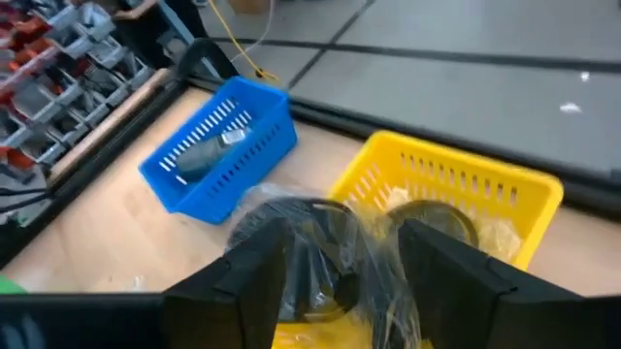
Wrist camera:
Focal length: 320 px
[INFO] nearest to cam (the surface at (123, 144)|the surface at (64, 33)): the surface at (123, 144)
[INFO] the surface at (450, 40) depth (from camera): 1.63 metres
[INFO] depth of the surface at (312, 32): 2.37 metres
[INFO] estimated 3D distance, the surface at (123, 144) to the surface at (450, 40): 1.66 metres
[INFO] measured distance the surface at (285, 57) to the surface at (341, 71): 0.61 metres
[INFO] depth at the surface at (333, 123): 0.31 metres
